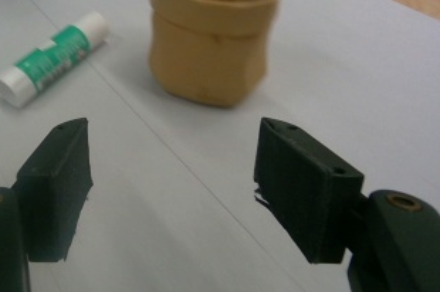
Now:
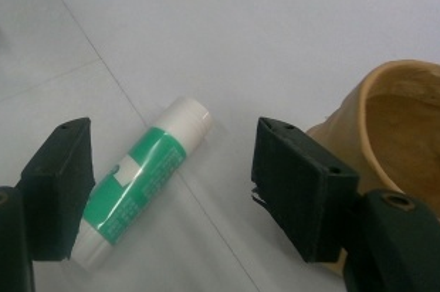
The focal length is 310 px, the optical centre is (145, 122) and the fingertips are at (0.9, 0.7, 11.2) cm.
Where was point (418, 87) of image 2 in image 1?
out of view
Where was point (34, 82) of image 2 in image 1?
out of view
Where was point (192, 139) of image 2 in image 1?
[95, 37]
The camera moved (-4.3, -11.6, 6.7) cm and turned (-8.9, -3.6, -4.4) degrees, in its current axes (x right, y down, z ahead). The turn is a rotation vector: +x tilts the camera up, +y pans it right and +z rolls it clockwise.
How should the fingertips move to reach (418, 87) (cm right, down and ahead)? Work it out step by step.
Same point in image 1: out of view, so can't triangulate
Depth ≈ 11.5 cm
Right of the camera = (x − centre x) × depth ÷ focal length = (418 − 145) × 11.5 ÷ 310 = 10.1 cm
Down from the camera = (y − centre y) × depth ÷ focal length = (87 − 122) × 11.5 ÷ 310 = -1.3 cm
From the fingertips = (right, down, depth) − fingertips = (10.1, -1.3, 11.5) − (0.9, 0.7, 11.2) = (9.2, -2.0, 0.3) cm
Between the fingers? no
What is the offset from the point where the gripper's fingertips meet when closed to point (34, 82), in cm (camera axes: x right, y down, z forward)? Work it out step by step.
Same point in image 1: out of view, so can't triangulate
Depth ≈ 19.9 cm
Right of the camera = (x − centre x) × depth ÷ focal length = (34 − 145) × 19.9 ÷ 310 = -7.1 cm
Down from the camera = (y − centre y) × depth ÷ focal length = (82 − 122) × 19.9 ÷ 310 = -2.6 cm
From the fingertips = (right, down, depth) − fingertips = (-7.1, -2.6, 19.9) − (0.9, 0.7, 11.2) = (-8.0, -3.3, 8.7) cm
Between the fingers? no
